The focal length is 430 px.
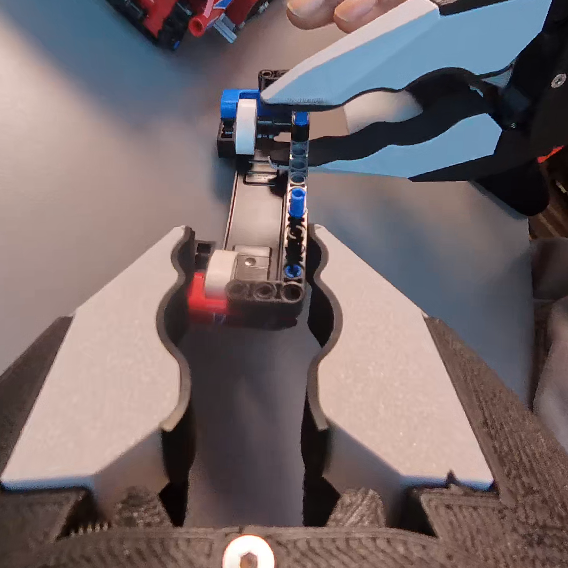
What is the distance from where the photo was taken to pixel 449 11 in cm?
14.3

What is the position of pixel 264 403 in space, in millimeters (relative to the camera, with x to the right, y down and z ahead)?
(-9, 46, 169)

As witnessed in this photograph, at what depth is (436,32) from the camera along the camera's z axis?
0.15 m

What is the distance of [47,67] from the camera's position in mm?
161

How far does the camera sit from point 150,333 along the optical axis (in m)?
0.09

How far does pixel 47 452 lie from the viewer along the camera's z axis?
6.4 cm

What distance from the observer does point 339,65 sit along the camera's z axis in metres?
0.15

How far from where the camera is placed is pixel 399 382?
8.1 cm

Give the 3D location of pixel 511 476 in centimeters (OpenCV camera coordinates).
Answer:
(3.3, 2.8, 6.8)

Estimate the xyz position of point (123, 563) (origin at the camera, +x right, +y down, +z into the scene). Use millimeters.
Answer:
(-19, 32, 50)

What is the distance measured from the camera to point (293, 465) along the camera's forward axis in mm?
166

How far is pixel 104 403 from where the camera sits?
0.07m
